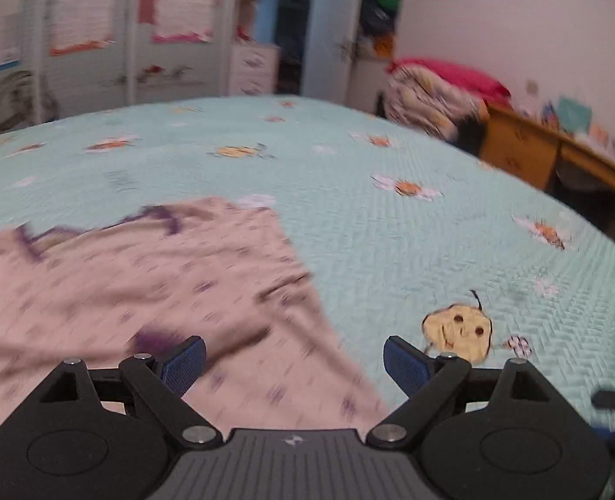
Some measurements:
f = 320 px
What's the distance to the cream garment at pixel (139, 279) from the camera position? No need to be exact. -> Roughly 277 mm
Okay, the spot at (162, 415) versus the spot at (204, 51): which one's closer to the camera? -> The spot at (162, 415)
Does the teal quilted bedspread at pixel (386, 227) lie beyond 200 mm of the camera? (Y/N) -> Y
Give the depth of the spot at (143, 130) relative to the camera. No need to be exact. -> Roughly 780 mm
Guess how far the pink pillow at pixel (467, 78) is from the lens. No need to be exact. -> Roughly 1464 mm
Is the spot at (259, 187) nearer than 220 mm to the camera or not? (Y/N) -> N
